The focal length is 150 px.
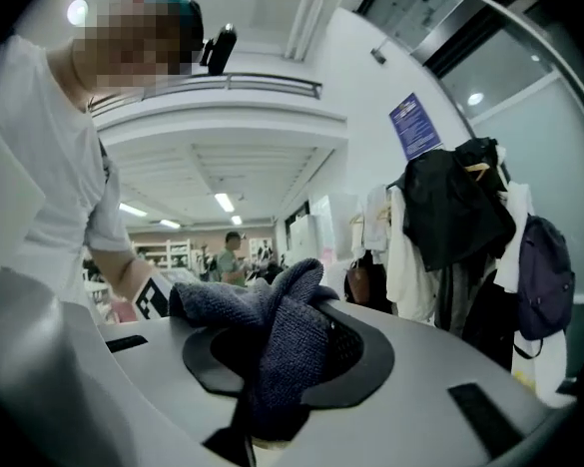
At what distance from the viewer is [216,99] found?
3.668 ft

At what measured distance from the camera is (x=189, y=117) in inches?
43.77

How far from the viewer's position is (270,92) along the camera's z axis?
50.55 inches

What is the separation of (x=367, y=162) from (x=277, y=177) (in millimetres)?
1993

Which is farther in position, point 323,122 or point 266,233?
point 266,233

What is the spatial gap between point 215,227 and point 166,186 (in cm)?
281.5

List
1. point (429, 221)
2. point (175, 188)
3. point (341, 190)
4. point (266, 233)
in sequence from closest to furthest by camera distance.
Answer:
1. point (429, 221)
2. point (341, 190)
3. point (175, 188)
4. point (266, 233)

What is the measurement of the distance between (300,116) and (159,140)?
1585 millimetres

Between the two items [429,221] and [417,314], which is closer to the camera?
[429,221]

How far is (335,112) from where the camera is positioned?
142.2cm

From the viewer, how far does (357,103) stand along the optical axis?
1186mm

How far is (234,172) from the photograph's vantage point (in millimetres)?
2517

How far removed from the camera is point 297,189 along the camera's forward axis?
3.168 metres

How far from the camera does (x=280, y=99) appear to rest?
1.289 m

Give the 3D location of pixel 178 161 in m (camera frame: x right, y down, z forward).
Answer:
(-1.791, -1.117, 1.881)

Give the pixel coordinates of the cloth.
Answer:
(279, 344)

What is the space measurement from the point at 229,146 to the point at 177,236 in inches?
188.36

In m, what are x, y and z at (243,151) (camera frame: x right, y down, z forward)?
(-0.728, -1.220, 1.999)
